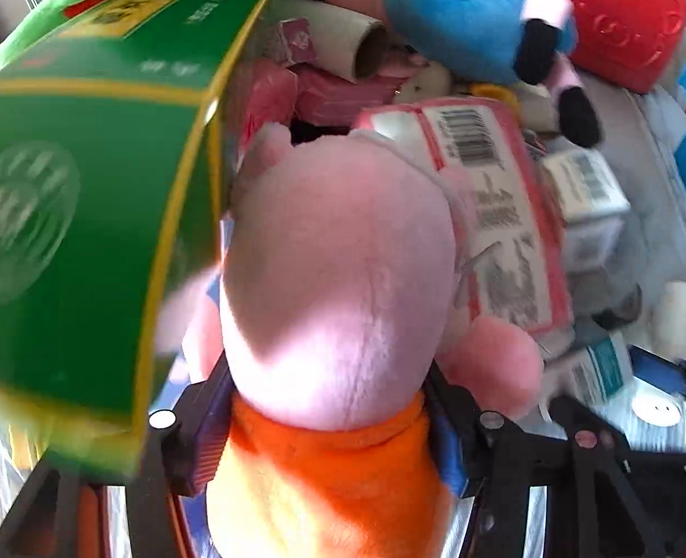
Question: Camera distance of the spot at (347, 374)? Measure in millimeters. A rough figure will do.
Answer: approximately 76 millimeters

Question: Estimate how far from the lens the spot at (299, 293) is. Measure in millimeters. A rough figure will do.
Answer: approximately 77 millimeters

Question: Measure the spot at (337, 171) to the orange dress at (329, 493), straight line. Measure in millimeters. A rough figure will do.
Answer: approximately 82 millimeters

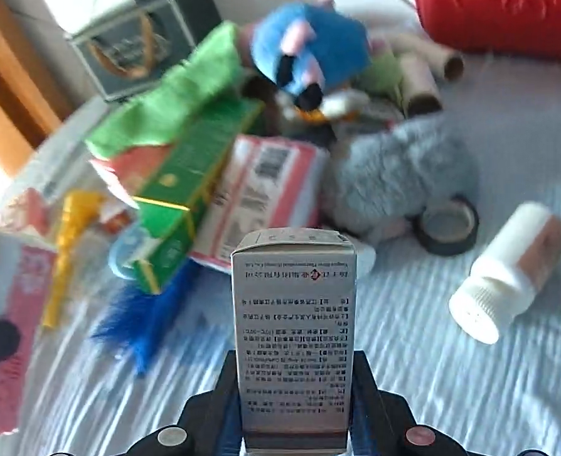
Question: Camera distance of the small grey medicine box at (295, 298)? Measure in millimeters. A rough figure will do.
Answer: approximately 93 millimeters

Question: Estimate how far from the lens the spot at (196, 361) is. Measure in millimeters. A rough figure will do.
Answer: approximately 305 millimeters

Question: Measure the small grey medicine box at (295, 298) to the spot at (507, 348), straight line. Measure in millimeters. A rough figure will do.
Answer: approximately 214 millimeters

